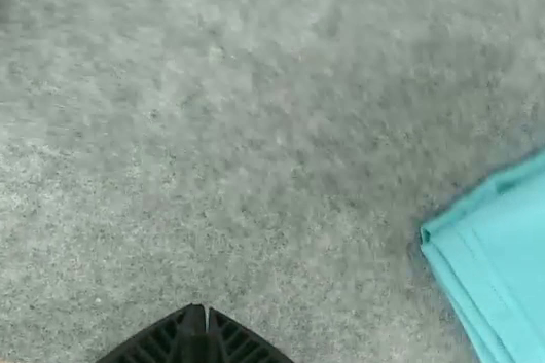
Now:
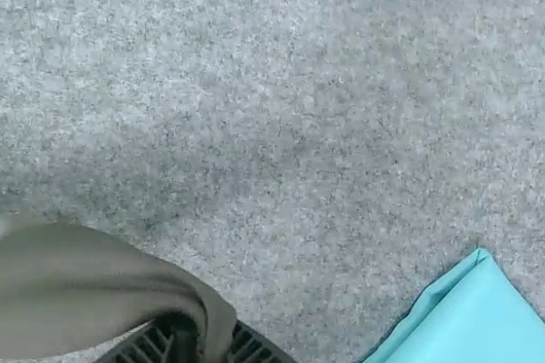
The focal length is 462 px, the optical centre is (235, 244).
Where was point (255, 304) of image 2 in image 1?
[414, 59]
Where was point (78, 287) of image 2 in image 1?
out of view
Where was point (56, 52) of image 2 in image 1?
out of view
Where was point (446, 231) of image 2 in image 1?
out of view
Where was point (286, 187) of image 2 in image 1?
out of view
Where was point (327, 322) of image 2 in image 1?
[494, 105]
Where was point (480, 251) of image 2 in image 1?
out of view
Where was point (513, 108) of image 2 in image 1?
out of view
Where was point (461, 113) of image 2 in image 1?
out of view
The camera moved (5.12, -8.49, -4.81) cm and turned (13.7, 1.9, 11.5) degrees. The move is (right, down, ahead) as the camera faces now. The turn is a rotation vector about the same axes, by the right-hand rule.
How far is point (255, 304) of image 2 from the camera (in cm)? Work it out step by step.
Same point in image 1: (414, 59)
Lens distortion: small
Corrected for the turn = (414, 59) rotated by (-13.7, -1.9, -11.5) degrees = (358, 151)
Parallax in y = 151 - 304 = -153 px
Pixels from centre = 151 - 244 = -93 px
Depth = (focal length × move down - pixels from centre × move ahead) / parallax = (462 × (-8.49) - (-93) × (-4.81)) / (-153) = (-3922.38 - 447.33) / (-153) = -4369.71 / (-153) = 28.6 cm
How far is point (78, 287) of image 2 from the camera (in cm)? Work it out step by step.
Same point in image 1: out of view, so can't triangulate
Depth ≈ 13.6 cm
